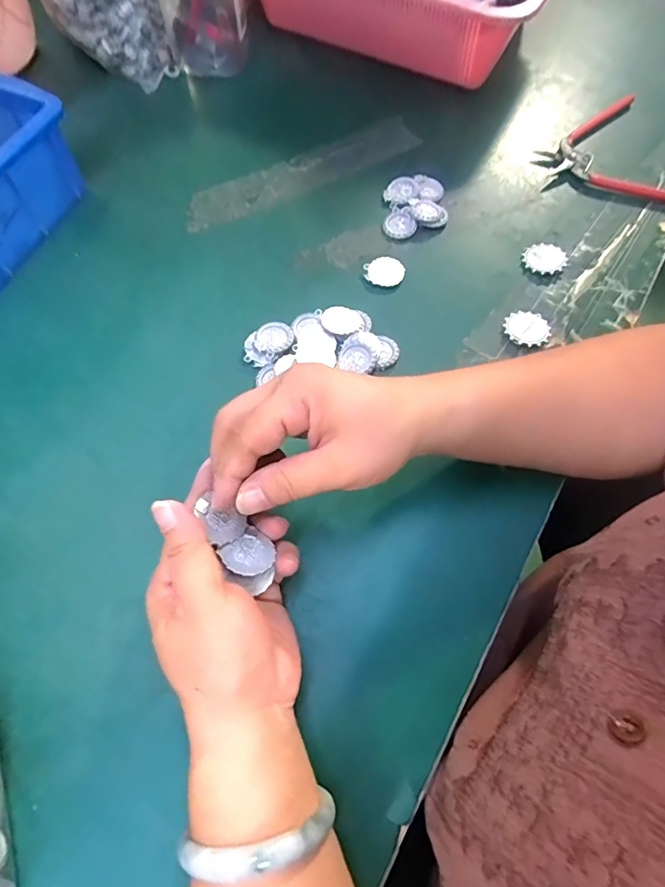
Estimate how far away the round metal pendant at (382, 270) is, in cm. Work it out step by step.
Edges: (363, 271), (405, 271)
Real span ≈ 3.4 cm
Apparent span = 405 - 363 = 42 px
Focal length ≈ 480 px
Distance = focal length · real span / apparent span = 480 · 3.4 / 42 = 38.9 cm
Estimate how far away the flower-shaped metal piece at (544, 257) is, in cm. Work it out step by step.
Edges: (520, 259), (568, 259)
Real span ≈ 3.9 cm
Apparent span = 568 - 520 = 48 px
Distance = focal length · real span / apparent span = 480 · 3.9 / 48 = 39.0 cm
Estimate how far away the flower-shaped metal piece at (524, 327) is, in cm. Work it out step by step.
Edges: (502, 328), (551, 328)
Real span ≈ 3.8 cm
Apparent span = 551 - 502 = 49 px
Distance = focal length · real span / apparent span = 480 · 3.8 / 49 = 37.2 cm
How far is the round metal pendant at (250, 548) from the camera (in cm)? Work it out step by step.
Edges: (228, 570), (270, 540)
Real span ≈ 2.7 cm
Apparent span = √((270 - 228)² + (570 - 540)²) = 52 px
Distance = focal length · real span / apparent span = 480 · 2.7 / 52 = 24.9 cm
